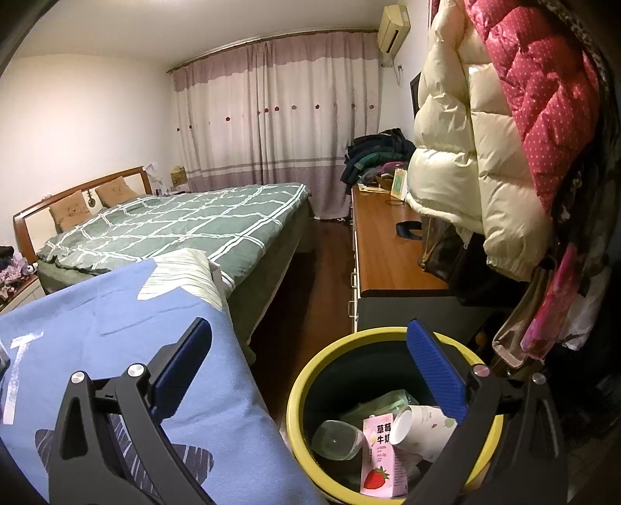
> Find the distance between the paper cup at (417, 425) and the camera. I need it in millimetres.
around 186 millimetres
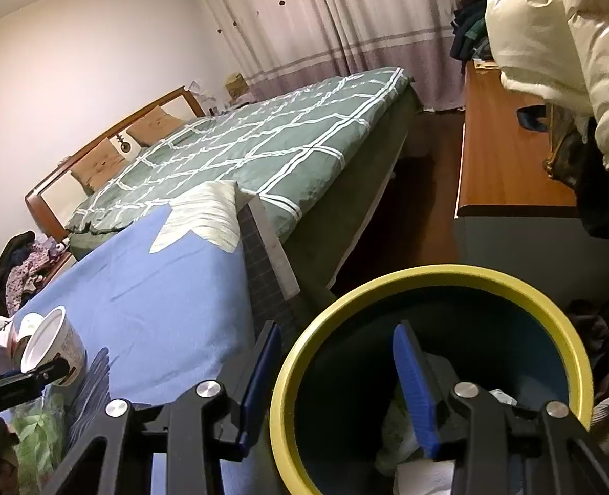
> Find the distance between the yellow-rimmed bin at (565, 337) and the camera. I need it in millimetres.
around 159 millimetres
